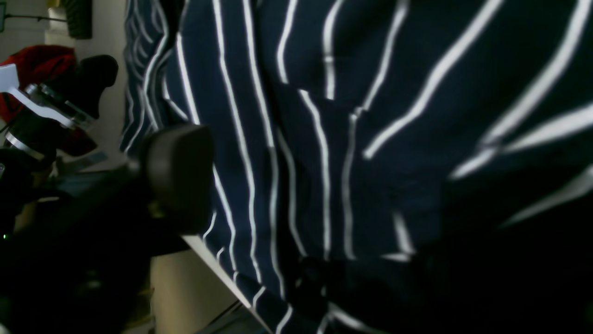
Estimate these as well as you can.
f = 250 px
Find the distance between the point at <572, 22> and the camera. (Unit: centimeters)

6.4 cm

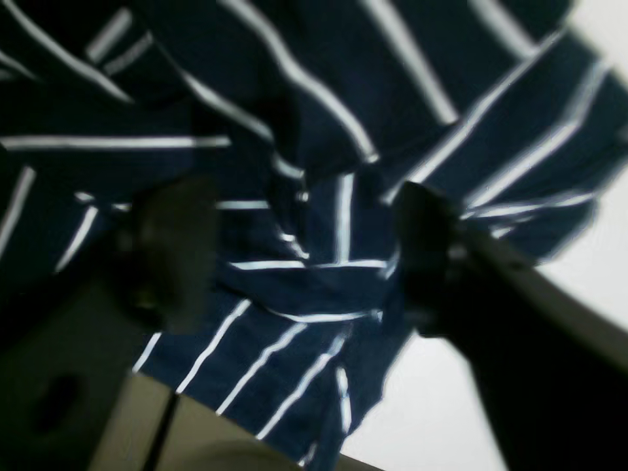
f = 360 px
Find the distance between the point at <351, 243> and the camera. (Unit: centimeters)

16.4 cm

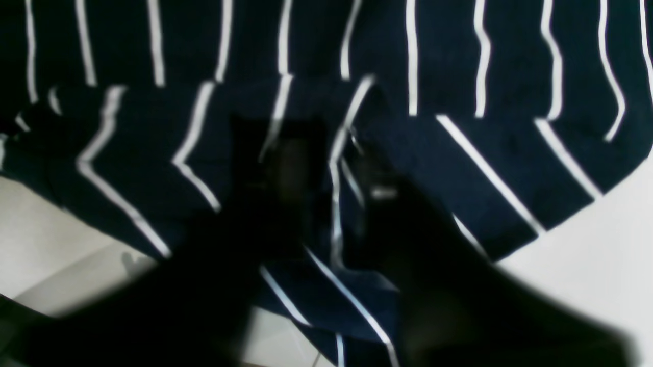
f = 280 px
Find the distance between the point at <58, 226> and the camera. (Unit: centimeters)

13.6 cm

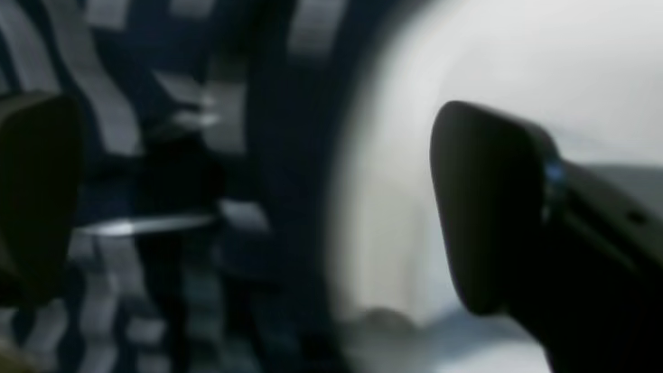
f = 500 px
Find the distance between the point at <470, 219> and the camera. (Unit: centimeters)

8.6 cm

